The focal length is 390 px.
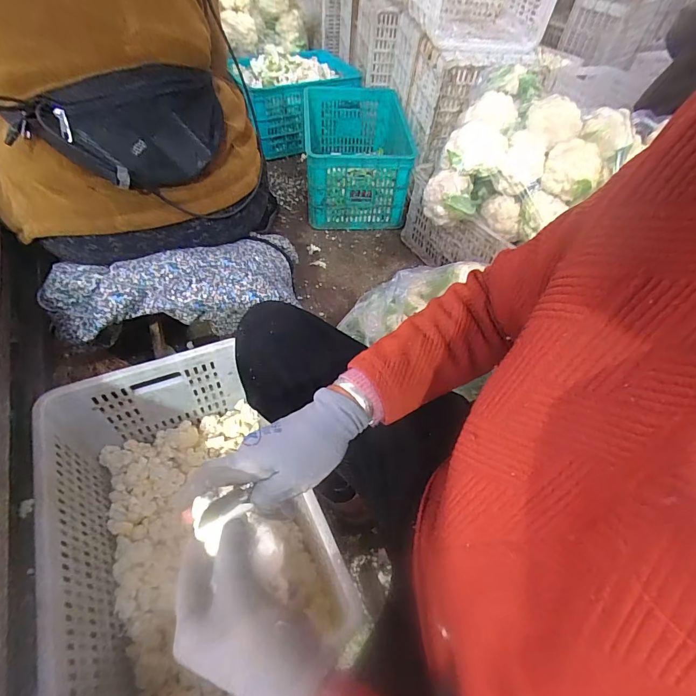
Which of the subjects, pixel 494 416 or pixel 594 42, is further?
pixel 594 42

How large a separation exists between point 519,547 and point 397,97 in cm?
172.3

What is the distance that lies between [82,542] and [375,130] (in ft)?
5.438

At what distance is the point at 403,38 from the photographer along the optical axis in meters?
1.336

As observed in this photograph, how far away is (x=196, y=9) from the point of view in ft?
2.065

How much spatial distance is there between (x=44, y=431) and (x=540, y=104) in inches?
52.16

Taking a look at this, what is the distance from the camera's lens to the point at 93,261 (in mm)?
688

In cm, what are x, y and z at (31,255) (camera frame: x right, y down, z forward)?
(-60.3, -17.7, 74.2)

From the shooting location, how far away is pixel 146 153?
1.852 ft

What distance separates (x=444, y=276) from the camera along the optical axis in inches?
36.20

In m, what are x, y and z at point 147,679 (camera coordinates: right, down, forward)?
(-0.299, 0.493, 0.580)

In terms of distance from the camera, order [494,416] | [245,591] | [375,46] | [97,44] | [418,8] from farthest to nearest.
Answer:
1. [375,46]
2. [418,8]
3. [97,44]
4. [245,591]
5. [494,416]

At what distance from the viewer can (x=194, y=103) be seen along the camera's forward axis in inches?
23.21

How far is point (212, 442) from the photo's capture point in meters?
0.809

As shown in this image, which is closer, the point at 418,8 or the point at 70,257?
the point at 70,257

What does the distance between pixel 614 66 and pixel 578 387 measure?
280.6cm

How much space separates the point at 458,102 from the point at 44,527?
4.651 feet

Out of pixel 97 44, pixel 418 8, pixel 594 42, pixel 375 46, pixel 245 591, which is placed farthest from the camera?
pixel 594 42

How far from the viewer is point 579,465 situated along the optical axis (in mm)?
179

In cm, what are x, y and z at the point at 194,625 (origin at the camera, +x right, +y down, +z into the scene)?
(-10.1, 18.4, 25.8)

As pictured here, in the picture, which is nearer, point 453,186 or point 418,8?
point 453,186

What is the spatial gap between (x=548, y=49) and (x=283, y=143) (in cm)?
153.9

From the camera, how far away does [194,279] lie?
656 millimetres
